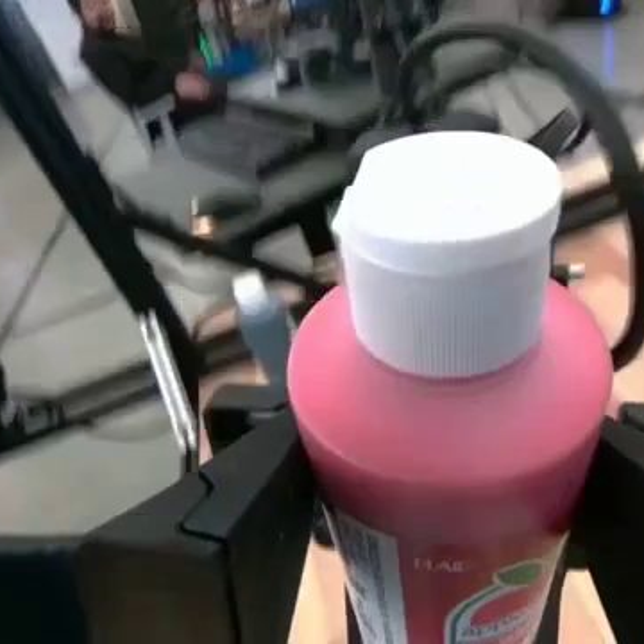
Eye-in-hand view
<question>In the image seen by the wrist camera, must the arm shift upward or downward to aim at the pink-red squeeze bottle at column 449, row 358?</question>
<answer>up</answer>
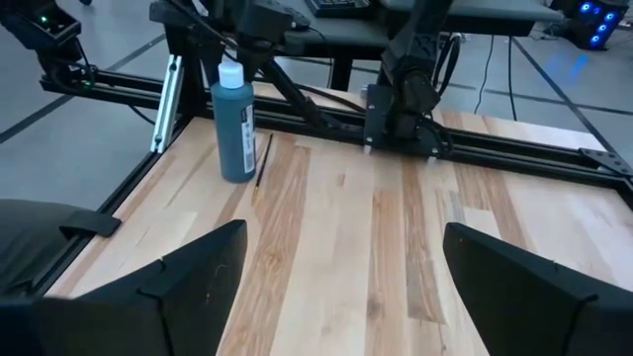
<question>In the image seen by the wrist camera, must the arm shift upward or downward to aim at the grey-blue squeeze bottle at column 231, row 92?</question>
<answer>up</answer>
